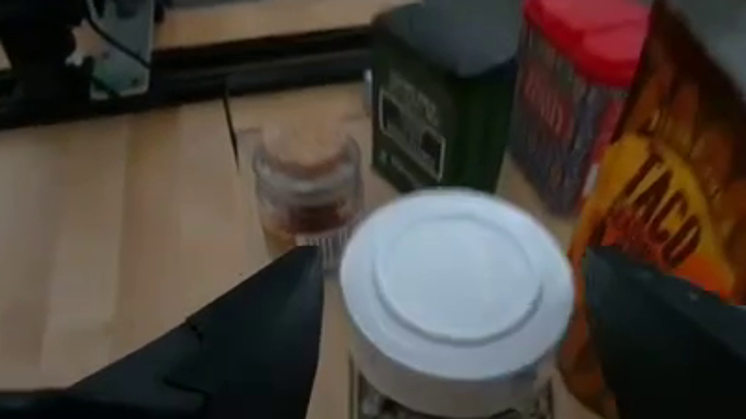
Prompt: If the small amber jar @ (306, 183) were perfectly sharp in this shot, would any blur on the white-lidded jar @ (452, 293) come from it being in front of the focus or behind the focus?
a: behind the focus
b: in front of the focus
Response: b: in front of the focus

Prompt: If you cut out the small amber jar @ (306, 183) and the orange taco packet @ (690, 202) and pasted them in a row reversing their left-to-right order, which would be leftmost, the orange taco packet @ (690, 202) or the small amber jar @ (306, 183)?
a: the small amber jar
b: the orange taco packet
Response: b: the orange taco packet

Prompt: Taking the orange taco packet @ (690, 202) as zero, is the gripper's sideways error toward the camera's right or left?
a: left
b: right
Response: a: left

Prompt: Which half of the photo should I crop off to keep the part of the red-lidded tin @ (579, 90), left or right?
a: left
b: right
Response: a: left

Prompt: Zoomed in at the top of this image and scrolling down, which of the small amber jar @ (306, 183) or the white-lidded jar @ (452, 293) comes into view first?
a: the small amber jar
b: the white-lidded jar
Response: a: the small amber jar

